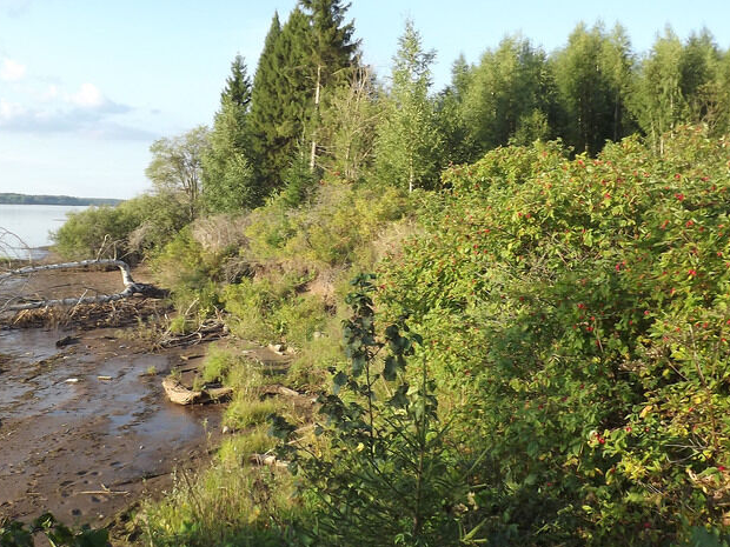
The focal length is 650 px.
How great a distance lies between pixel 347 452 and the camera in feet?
12.4

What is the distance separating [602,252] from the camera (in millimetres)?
6339

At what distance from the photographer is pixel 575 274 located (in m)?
5.67

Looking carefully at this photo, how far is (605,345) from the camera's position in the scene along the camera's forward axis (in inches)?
209

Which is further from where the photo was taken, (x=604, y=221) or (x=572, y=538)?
(x=604, y=221)

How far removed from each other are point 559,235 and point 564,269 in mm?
1330

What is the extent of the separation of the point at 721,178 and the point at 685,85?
27306mm

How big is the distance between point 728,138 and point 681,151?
170cm

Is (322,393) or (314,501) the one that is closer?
(322,393)

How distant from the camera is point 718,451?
4193 millimetres

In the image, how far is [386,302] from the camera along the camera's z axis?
28.1 feet

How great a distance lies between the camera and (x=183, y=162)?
34.5m

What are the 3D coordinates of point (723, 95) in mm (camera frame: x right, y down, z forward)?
(14702, -7357, 29763)

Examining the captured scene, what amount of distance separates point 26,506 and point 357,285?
223 inches

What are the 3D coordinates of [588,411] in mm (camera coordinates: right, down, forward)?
(1537, 974, 4801)

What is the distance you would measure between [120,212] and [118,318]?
52.9ft

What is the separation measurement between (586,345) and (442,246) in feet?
11.2

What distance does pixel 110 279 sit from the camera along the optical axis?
25.8 metres

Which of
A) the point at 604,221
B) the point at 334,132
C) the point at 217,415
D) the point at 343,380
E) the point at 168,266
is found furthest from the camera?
the point at 334,132

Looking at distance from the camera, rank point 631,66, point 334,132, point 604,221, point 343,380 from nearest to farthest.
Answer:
point 343,380 → point 604,221 → point 334,132 → point 631,66

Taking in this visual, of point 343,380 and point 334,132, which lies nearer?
point 343,380

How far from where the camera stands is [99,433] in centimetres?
946

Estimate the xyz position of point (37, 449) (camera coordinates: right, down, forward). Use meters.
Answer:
(-4.71, 2.54, 8.75)
